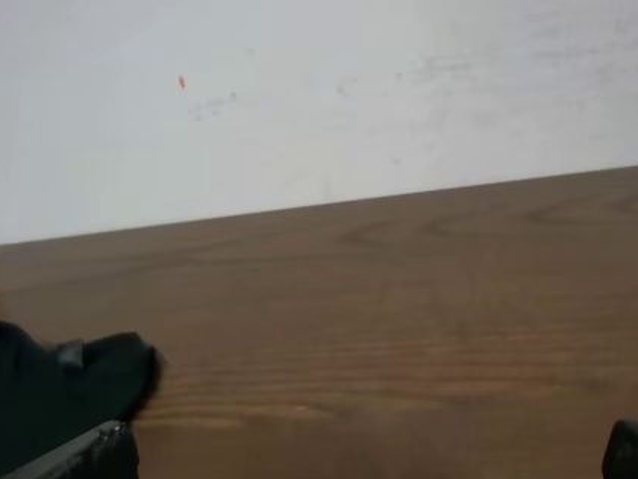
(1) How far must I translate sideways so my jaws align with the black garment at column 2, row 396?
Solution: left 24.8cm
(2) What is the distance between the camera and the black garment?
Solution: 33.6cm
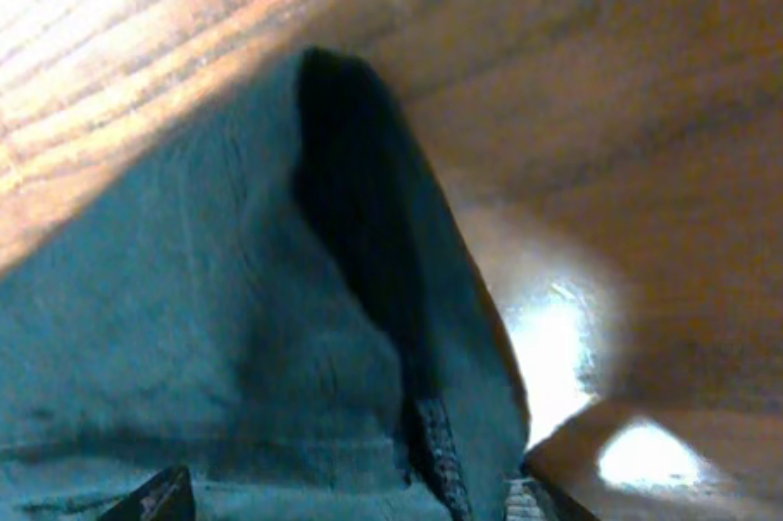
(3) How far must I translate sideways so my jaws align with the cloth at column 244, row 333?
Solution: left 2.0cm
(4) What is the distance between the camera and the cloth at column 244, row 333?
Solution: 10.6cm
